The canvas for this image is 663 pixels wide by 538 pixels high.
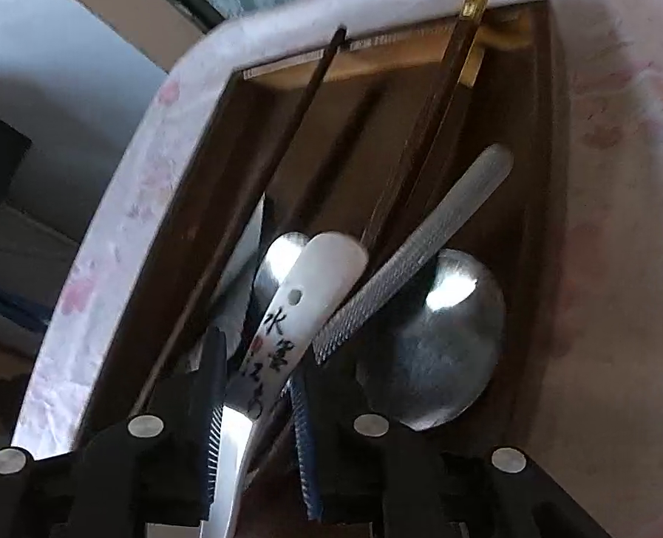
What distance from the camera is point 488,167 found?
12.7 cm

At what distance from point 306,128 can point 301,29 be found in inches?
4.03

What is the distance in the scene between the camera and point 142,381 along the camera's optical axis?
0.198m

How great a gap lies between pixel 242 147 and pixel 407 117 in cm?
9.5

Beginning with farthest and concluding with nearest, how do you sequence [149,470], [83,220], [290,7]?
[83,220]
[290,7]
[149,470]

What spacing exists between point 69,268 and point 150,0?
0.773 meters

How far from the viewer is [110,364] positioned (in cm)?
19.3

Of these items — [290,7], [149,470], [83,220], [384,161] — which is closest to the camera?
[149,470]

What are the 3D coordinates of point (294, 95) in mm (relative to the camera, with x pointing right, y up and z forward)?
(-18, 91, 225)

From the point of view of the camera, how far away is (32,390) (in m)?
0.278

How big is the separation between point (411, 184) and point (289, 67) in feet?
0.373

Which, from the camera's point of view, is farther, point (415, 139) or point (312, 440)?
point (415, 139)

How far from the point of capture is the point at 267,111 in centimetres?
23.3

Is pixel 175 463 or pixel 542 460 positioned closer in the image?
pixel 175 463

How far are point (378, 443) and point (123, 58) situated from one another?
66.4 centimetres

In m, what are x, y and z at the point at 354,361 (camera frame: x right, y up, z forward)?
(0.007, -0.028, 0.134)

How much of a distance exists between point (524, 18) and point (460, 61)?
0.034m

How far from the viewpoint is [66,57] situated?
0.554 m

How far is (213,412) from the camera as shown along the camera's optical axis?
87mm

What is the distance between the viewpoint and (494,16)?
0.151 meters

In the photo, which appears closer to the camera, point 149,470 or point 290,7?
point 149,470

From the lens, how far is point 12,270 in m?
0.899

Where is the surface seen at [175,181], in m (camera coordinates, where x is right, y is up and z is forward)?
(-0.101, 0.057, 0.279)
